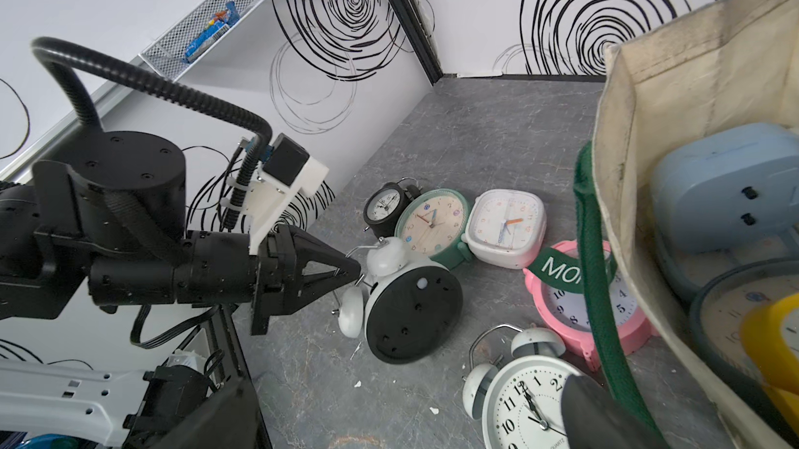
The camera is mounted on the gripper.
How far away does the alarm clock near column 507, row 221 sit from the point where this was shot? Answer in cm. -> ~42.0 cm
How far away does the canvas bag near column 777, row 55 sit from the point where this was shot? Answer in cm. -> ~21.5 cm
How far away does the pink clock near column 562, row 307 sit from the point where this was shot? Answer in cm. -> ~33.4 cm
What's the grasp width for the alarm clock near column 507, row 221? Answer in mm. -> ~95 mm
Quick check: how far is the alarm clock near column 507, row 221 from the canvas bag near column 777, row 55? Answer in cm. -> ~26.1 cm
